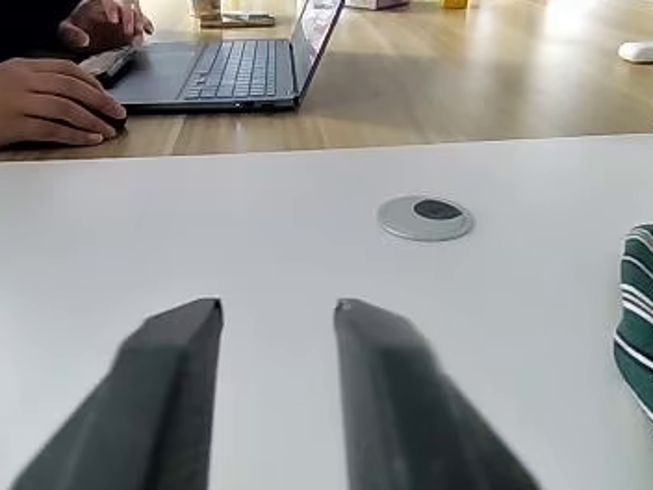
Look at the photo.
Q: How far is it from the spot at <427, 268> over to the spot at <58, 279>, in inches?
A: 7.7
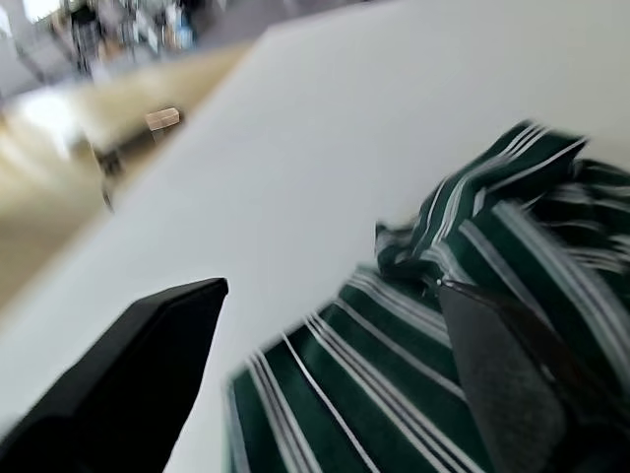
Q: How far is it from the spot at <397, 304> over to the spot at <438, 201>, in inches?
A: 2.5
